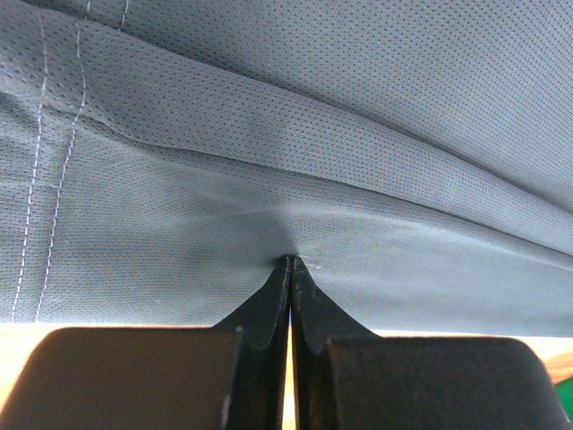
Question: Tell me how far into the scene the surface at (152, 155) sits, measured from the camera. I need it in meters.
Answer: 0.091 m, roughly.

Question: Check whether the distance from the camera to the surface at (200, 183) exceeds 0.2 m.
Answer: Nope.

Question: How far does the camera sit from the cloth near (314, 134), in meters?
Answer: I'd estimate 0.100 m.

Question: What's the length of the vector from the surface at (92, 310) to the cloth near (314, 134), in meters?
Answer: roughly 0.099 m

